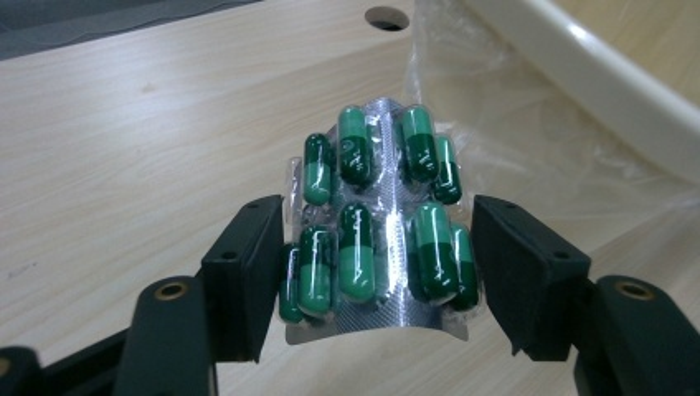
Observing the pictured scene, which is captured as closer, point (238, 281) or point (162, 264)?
point (238, 281)

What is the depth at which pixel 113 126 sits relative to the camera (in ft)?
0.87

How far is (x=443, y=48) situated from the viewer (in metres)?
0.17

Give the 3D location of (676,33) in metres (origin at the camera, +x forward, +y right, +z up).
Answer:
(0.216, 0.199, 0.099)

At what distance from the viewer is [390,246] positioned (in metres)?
0.09

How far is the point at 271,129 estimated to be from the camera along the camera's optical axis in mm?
281

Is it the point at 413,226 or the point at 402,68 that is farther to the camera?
the point at 402,68

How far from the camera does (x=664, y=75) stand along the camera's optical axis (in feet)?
0.74

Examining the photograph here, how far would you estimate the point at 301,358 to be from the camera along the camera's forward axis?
192mm

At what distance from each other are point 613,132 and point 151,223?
0.795 ft

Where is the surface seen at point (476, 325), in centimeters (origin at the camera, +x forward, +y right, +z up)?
(21.2, 7.6, -7.7)

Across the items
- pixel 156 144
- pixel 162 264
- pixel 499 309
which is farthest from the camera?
pixel 156 144

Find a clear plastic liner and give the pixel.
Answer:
(529, 124)

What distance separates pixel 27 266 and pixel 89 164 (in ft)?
0.25

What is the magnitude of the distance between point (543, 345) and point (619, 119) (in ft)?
0.28

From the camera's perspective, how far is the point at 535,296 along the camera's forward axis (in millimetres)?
71

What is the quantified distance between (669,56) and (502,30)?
6.54 inches

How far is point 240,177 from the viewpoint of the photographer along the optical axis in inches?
9.93
